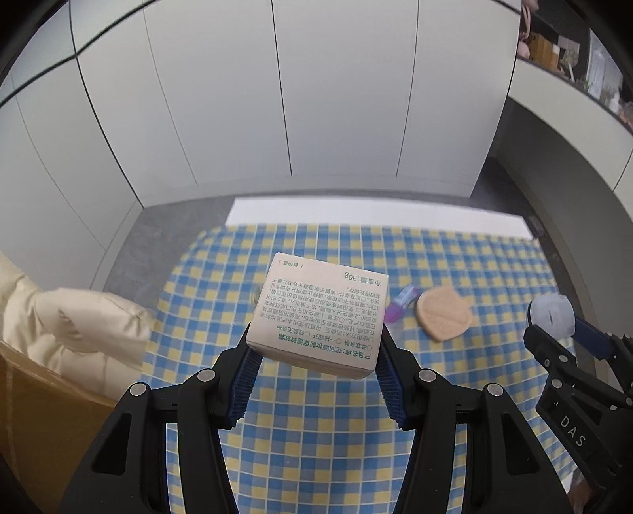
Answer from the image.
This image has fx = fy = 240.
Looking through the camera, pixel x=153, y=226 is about 1.038 m away.
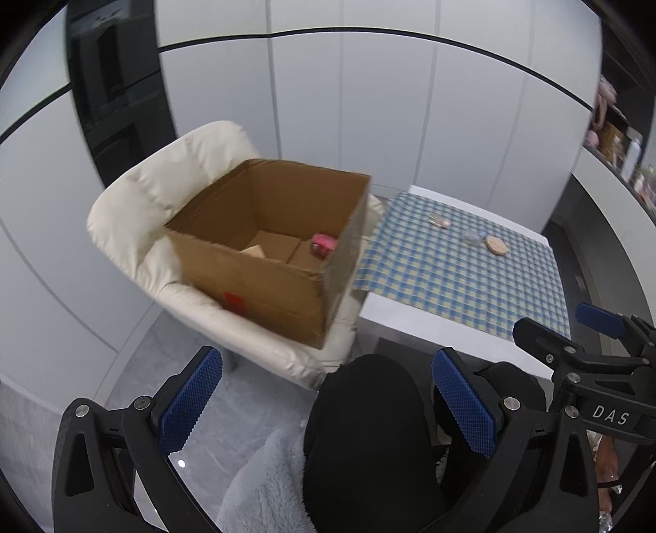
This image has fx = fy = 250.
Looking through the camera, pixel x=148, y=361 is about 0.837 m away.
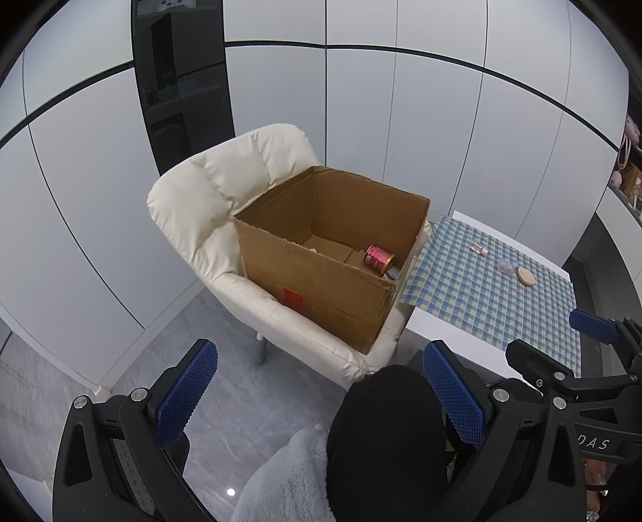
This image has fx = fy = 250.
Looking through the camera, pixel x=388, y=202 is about 0.532 m away.
